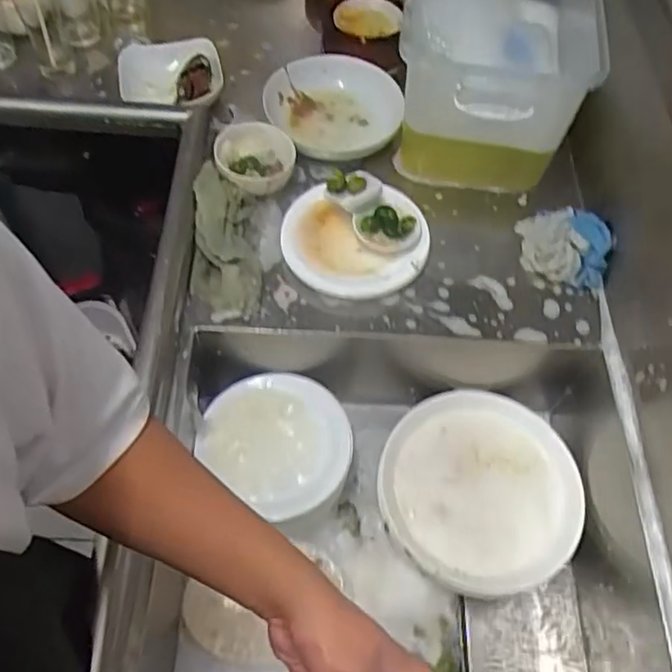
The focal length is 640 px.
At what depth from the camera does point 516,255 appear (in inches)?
34.47

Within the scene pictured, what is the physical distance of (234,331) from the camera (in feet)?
2.591

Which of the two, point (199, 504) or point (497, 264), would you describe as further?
point (497, 264)

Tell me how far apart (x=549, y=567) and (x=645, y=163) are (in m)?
0.516

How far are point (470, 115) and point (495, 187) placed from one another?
0.463 ft

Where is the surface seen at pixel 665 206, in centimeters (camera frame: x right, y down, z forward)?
(43.2, -17.0, 83.8)

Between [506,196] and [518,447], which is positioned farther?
[506,196]

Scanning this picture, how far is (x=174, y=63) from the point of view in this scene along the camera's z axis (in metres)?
0.999

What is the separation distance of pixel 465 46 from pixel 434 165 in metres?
0.286

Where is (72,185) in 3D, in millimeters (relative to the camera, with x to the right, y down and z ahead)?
(-533, -305, 1290)

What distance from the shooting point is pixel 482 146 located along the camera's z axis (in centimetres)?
87.8

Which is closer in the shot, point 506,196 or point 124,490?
point 124,490

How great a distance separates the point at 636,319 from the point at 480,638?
1.459 ft

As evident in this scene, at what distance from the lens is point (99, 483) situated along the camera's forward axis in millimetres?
441

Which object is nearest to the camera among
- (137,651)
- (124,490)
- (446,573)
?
(124,490)

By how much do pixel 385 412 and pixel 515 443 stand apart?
7.92 inches

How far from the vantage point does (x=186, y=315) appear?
0.788 m

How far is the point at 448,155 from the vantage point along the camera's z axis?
2.947 feet

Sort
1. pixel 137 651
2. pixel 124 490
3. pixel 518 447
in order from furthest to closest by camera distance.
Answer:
pixel 518 447, pixel 137 651, pixel 124 490

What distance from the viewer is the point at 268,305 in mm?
803

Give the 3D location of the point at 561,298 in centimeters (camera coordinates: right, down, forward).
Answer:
(29.4, -4.9, 83.5)

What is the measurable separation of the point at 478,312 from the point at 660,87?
325mm

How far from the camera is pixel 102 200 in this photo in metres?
1.293
